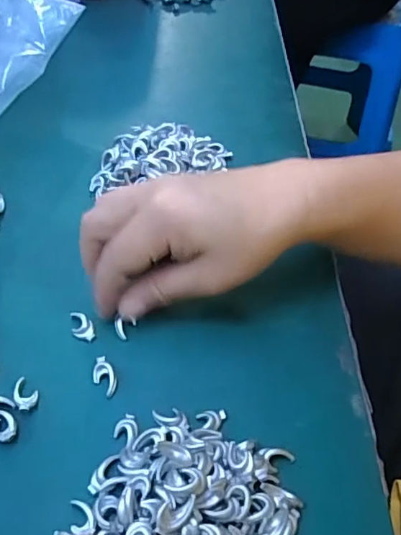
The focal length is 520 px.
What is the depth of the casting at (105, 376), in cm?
28.5
